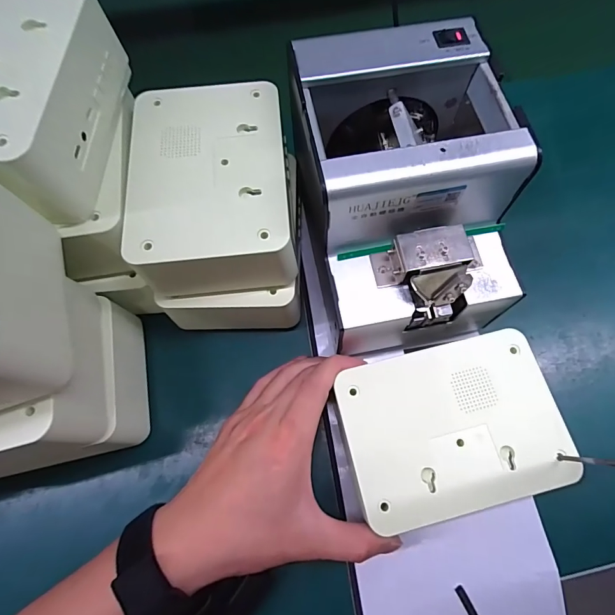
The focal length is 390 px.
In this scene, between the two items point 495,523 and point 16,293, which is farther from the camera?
point 495,523

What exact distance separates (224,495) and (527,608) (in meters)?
0.222

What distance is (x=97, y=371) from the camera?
0.848 feet

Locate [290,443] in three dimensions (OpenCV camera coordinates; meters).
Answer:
(-0.010, 0.082, 0.241)

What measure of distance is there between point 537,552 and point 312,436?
0.181 meters

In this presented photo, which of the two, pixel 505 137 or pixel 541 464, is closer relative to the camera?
pixel 505 137

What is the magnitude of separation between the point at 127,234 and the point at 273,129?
0.388 ft

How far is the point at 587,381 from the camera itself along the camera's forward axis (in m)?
0.311

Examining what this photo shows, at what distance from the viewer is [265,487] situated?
0.233m

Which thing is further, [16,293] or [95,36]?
[95,36]

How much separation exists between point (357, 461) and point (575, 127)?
15.97 inches

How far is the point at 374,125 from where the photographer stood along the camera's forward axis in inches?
11.29

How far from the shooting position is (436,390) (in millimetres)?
262

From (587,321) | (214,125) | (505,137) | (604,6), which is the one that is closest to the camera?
(505,137)

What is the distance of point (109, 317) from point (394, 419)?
0.690 feet

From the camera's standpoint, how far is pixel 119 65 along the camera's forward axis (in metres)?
0.271

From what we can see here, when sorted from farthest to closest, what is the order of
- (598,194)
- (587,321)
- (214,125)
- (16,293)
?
1. (598,194)
2. (587,321)
3. (214,125)
4. (16,293)

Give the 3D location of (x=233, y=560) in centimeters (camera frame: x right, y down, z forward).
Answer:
(-4.1, 14.0, 22.3)

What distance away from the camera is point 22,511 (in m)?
0.304

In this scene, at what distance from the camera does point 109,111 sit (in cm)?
26.1

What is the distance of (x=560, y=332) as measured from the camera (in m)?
0.326

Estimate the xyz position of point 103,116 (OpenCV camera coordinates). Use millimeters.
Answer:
(-130, -123, 255)

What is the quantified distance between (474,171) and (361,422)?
0.554 ft
